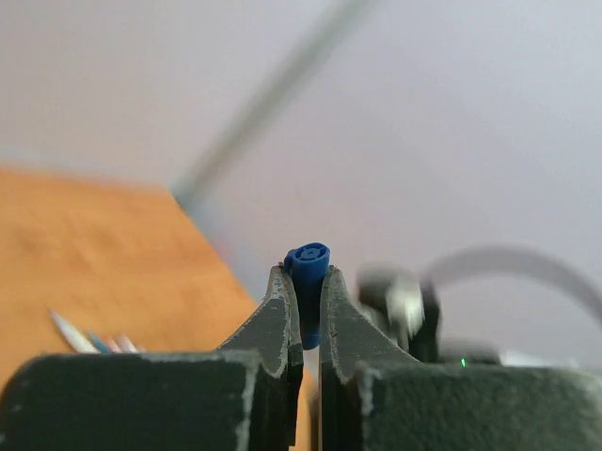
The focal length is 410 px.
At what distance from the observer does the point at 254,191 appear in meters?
0.890

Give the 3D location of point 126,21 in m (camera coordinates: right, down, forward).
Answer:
(-0.232, -0.273, 0.549)

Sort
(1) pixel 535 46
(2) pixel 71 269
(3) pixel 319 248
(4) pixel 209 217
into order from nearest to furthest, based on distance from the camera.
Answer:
(3) pixel 319 248, (2) pixel 71 269, (1) pixel 535 46, (4) pixel 209 217

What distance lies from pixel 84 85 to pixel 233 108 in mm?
312

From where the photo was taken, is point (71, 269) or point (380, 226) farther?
point (380, 226)

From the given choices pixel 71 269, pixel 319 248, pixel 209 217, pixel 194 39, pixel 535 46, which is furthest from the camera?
pixel 209 217

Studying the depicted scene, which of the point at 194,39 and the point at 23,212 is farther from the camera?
the point at 194,39

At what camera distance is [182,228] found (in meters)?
0.825

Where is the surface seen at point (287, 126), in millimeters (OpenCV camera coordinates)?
(-28, -211, 870)

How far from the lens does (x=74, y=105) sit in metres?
0.593

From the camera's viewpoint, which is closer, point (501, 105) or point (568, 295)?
point (568, 295)

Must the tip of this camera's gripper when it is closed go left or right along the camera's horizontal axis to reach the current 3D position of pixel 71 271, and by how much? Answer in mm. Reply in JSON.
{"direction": "left", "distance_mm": 299}

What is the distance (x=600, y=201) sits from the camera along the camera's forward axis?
2.083 ft

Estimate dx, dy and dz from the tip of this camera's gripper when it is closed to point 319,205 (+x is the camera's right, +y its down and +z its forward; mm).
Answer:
(33, -60, 681)

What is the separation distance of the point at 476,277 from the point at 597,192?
23.6cm

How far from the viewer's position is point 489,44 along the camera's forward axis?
0.717 m

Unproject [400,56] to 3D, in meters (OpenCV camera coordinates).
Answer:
(0.193, -0.327, 0.782)

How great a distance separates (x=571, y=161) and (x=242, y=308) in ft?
2.053

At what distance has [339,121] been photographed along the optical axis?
825 millimetres

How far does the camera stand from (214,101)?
0.785 m

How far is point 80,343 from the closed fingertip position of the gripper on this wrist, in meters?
0.395

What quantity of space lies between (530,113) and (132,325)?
71.1cm

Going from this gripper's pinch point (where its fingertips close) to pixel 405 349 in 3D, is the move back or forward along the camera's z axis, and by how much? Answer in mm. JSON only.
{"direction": "forward", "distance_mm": 155}

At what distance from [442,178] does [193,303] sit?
1.606 feet

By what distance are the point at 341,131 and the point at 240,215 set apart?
11.23 inches

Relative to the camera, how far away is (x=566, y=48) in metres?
0.666

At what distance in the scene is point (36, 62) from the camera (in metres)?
0.514
